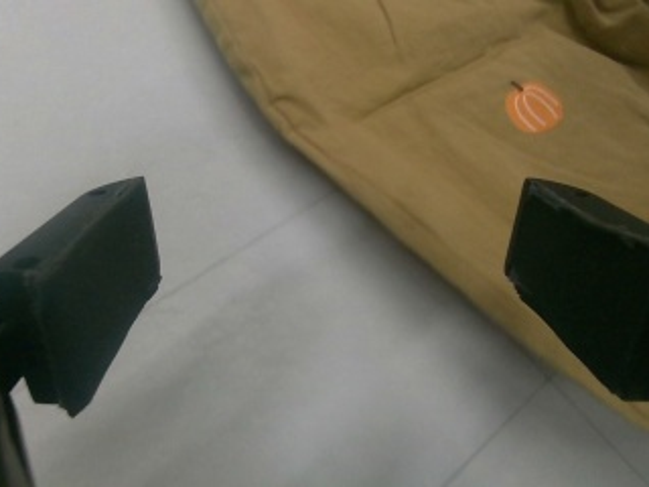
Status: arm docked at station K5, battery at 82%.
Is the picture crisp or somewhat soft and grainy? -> The picture is somewhat soft and grainy.
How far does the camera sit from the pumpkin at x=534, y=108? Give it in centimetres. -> About 18.6 cm.
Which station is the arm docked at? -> Station K5
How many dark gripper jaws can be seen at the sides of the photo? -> Two dark gripper jaws can be seen.
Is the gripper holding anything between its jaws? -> No, nothing
